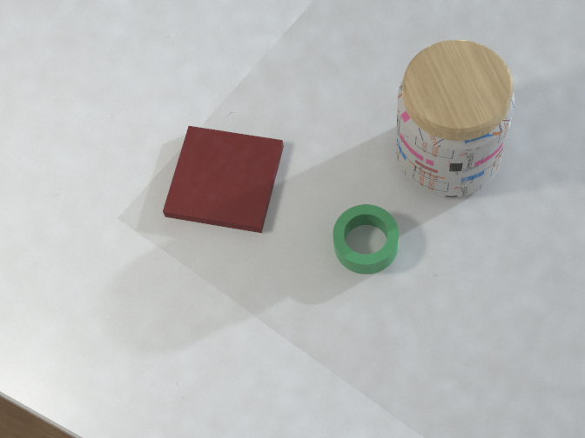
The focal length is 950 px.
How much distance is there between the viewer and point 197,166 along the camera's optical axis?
28.90 inches

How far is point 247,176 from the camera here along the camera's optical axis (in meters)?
0.726

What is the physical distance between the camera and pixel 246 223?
0.710m

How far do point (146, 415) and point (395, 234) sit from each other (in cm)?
21.7

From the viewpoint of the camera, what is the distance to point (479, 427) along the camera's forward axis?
0.642 meters

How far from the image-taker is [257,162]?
73.1cm

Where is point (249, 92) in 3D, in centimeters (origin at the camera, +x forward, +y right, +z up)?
(77.0, -3.5, 10.2)

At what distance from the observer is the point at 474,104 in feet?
2.082

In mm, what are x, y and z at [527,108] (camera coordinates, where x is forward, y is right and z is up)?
(743, 184, 87)

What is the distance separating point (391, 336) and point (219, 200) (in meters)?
0.165

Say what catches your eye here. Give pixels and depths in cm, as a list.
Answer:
- jar (453, 117): 63.2 cm
- tile (224, 179): 72.7 cm

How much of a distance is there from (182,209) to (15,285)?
136mm

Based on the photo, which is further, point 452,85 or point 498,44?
point 498,44

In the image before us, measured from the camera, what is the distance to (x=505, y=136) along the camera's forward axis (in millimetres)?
665

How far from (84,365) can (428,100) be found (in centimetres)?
30.6

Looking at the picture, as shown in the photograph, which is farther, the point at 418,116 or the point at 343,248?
the point at 343,248

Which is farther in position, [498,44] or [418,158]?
[498,44]

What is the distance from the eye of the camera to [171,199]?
2.374ft
